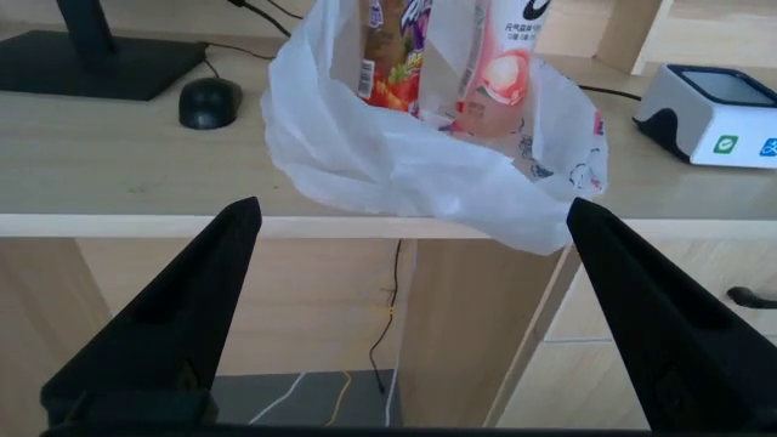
the mouse span across ... 0.05 meters
